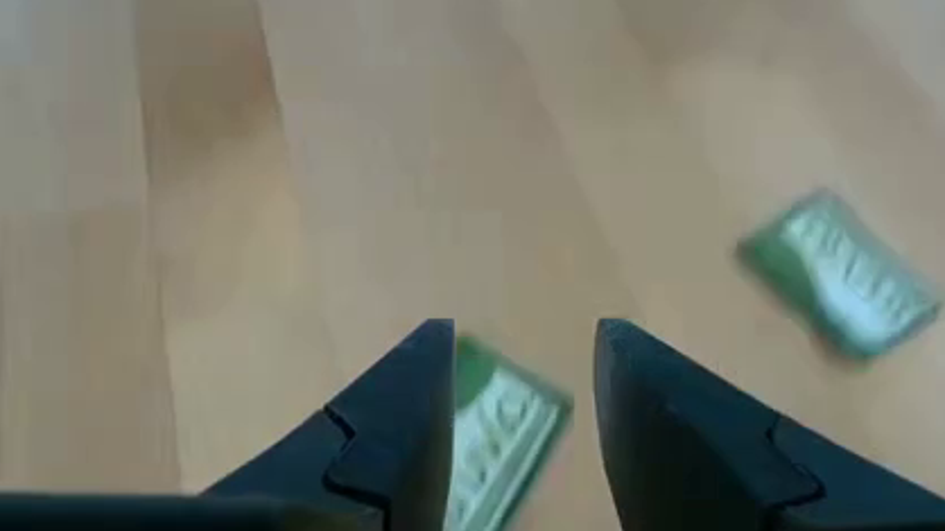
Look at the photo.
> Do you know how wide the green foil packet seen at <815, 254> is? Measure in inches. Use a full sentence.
The width across the green foil packet seen at <815, 254> works out to 2.0 in.
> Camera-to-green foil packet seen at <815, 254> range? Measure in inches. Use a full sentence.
The distance between the lens and the green foil packet seen at <815, 254> is 9.2 in.
